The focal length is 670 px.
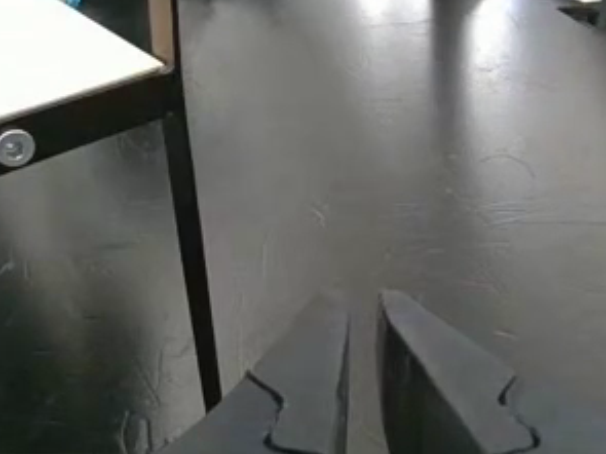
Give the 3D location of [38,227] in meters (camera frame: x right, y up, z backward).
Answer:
(-0.136, 0.000, -0.341)

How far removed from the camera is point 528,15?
1.790 feet

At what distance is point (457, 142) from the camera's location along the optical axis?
0.39 metres

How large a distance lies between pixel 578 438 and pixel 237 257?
0.26 meters

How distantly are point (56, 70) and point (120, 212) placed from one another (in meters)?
0.21

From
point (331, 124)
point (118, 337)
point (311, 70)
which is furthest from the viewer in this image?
point (311, 70)

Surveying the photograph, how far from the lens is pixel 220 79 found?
1.560ft

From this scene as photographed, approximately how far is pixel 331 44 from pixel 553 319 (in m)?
0.31

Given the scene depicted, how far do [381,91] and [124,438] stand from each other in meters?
0.29

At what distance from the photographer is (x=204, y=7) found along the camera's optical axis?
60.3cm

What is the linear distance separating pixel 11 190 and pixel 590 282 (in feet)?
0.99

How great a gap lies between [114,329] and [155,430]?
5.8 centimetres

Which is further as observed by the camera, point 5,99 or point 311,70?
point 311,70

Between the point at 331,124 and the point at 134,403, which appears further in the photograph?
the point at 331,124

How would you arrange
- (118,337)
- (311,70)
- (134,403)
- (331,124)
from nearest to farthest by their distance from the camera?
(134,403) → (118,337) → (331,124) → (311,70)

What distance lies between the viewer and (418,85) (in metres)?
0.45

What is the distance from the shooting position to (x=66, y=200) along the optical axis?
359 mm

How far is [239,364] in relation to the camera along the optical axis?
26.0 centimetres

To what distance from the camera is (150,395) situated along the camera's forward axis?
0.25m

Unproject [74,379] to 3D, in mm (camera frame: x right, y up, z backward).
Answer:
(-89, -59, -259)

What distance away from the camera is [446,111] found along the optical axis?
0.42 metres

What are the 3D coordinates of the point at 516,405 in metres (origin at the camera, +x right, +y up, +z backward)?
(0.023, -0.019, -0.071)

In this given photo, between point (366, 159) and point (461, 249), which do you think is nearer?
point (461, 249)
